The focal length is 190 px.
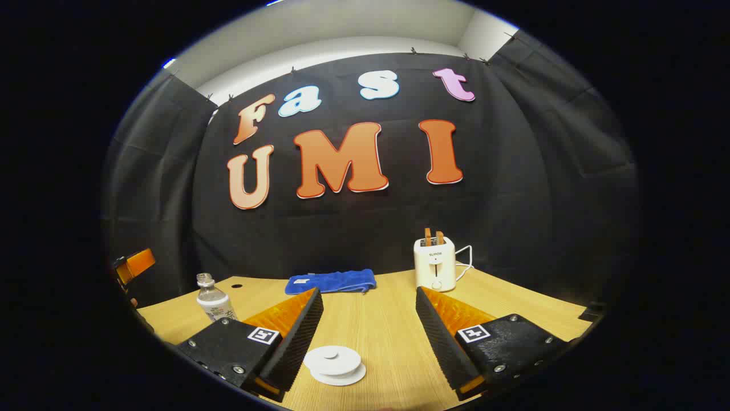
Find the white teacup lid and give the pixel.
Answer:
(335, 362)

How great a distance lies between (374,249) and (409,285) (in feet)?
0.826

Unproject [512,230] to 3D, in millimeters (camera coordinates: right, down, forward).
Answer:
(669, 107, 635)

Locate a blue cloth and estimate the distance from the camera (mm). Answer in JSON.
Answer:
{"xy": [332, 281], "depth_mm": 677}

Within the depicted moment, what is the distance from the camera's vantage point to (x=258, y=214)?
2.559 feet

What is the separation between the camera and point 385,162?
76.1 cm

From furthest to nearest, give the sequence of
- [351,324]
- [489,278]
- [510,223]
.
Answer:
[510,223]
[489,278]
[351,324]

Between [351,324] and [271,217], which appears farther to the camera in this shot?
[271,217]

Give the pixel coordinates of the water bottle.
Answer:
[214,301]

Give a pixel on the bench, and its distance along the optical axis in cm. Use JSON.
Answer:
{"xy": [365, 325], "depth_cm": 36.2}

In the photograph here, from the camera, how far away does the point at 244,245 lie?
78.2 cm

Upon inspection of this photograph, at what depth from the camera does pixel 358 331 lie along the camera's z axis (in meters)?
0.338

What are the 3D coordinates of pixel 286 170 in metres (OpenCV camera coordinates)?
(-0.365, -0.205, 0.774)

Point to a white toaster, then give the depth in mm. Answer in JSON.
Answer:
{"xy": [435, 264], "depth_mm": 498}

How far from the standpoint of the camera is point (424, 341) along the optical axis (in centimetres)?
25.8

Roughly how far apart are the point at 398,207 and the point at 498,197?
0.488m

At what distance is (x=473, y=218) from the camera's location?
2.457ft

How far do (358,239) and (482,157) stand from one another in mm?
739

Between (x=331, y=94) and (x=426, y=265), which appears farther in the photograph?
(x=331, y=94)

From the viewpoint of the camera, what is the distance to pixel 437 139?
740 millimetres

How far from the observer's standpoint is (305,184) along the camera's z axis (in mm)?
772

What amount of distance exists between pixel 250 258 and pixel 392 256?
28.51 inches
